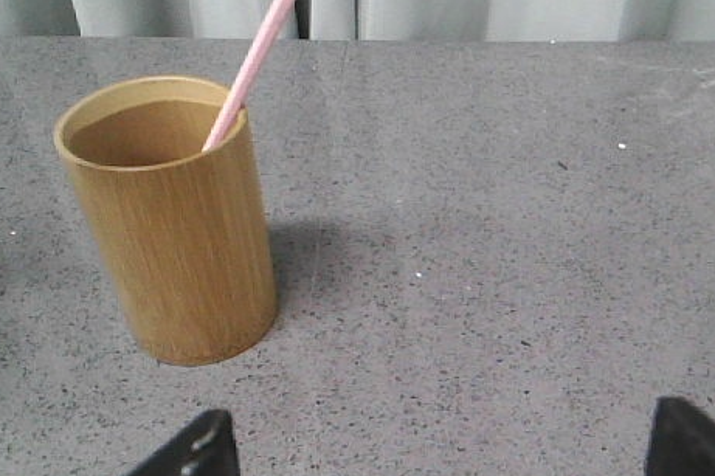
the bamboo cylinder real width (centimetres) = 8
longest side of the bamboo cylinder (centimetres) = 15
